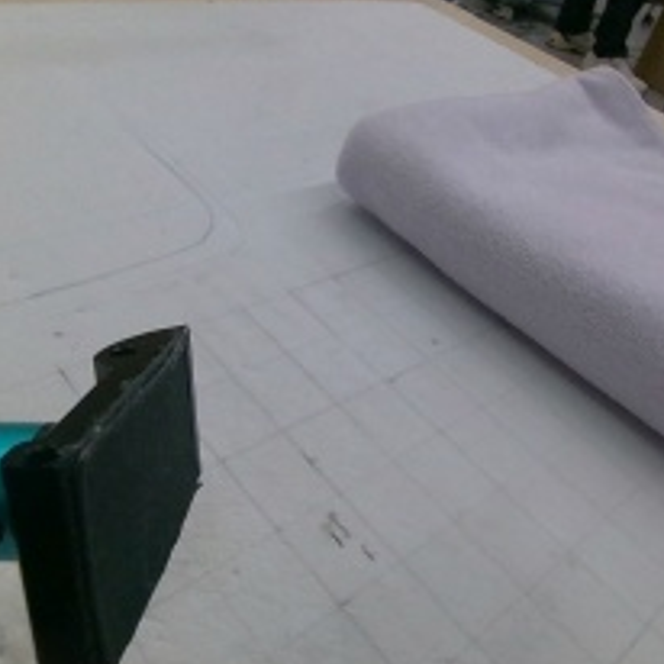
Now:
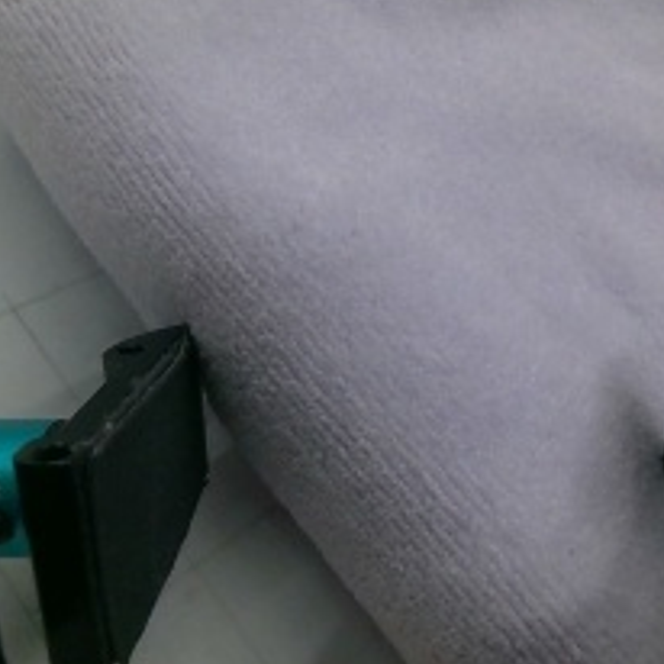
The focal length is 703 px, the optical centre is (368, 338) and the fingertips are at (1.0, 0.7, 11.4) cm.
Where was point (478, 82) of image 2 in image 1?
[549, 171]
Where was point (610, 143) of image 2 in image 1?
[614, 191]
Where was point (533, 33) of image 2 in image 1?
[570, 156]
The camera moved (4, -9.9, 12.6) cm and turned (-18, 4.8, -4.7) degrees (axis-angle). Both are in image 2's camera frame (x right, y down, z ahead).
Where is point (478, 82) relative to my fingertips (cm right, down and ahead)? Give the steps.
Same point in image 1: (549, 171)
Lens distortion: small
Corrected for the turn = (549, 171) rotated by (18, -4.8, 4.7) degrees = (531, -68)
Shift in y = -68 - 82 = -150 px
Pixels from centre = -68 - 338 = -406 px
Depth = (focal length × move down - pixels from centre × move ahead) / shift = (703 × (-9.9) - (-406) × 12.6) / (-150) = (-6959.7 - (-5115.6)) / (-150) = -1844.1 / (-150) = 12.3 cm
Right of the camera = (x - centre x) × depth / focal length = (478 - 368) × 12.3 / 703 = 1.9 cm
Down from the camera = (y - centre y) × depth / focal length = (82 - 338) × 12.3 / 703 = -4.5 cm
From the fingertips = (right, down, depth) - fingertips = (1.9, -4.5, 12.3) - (1.0, 0.7, 11.4) = (0.9, -5.2, 0.9) cm
Between the fingers? no
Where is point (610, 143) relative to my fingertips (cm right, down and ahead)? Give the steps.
Same point in image 1: (614, 191)
Lens distortion: small
Corrected for the turn = (614, 191) rotated by (18, -4.8, 4.7) degrees = (596, -35)
Shift in y = -35 - 143 = -178 px
Pixels from centre = -35 - 338 = -373 px
Depth = (focal length × move down - pixels from centre × move ahead) / shift = (703 × (-9.9) - (-373) × 12.6) / (-178) = (-6959.7 - (-4699.8)) / (-178) = -2259.9 / (-178) = 12.7 cm
Right of the camera = (x - centre x) × depth / focal length = (610 - 368) × 12.7 / 703 = 4.4 cm
Down from the camera = (y - centre y) × depth / focal length = (143 - 338) × 12.7 / 703 = -3.5 cm
From the fingertips = (right, down, depth) - fingertips = (4.4, -3.5, 12.7) - (1.0, 0.7, 11.4) = (3.4, -4.2, 1.3) cm
Between the fingers? no
